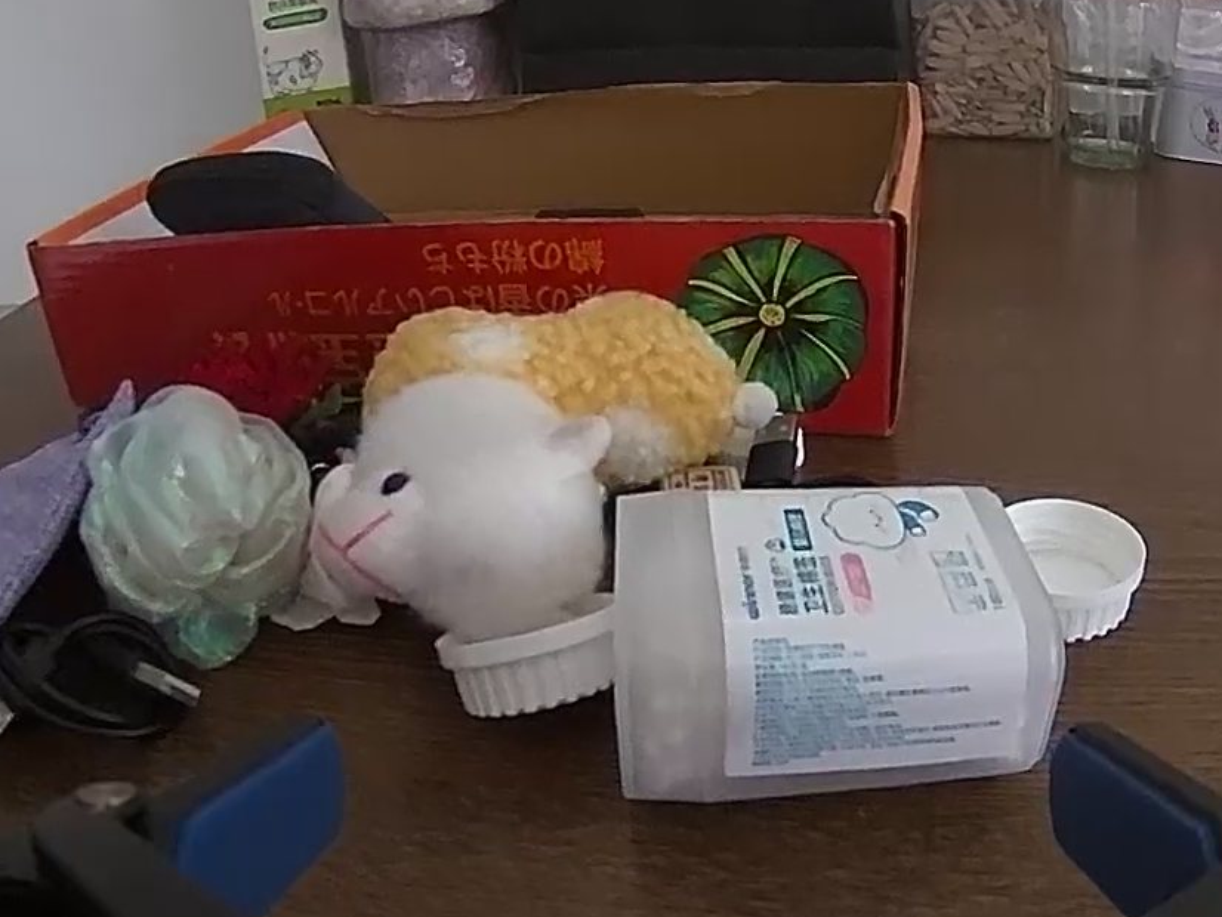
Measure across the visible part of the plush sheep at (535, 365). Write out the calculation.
Actual span: about 10.3 cm
Opposite edges: (397, 330), (763, 425)
Span in the image = sqrt((763 - 397)^2 + (425 - 330)^2) = 378 px
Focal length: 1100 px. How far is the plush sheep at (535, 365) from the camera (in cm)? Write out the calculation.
Depth = focal length * actual span / span in the image = 1100 * 10.3 / 378 = 30.0 cm
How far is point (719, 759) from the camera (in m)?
0.197
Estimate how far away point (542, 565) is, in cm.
22.2
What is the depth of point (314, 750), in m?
0.116
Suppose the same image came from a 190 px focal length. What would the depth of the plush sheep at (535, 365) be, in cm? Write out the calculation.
Depth = focal length * actual span / span in the image = 190 * 10.3 / 378 = 5.2 cm
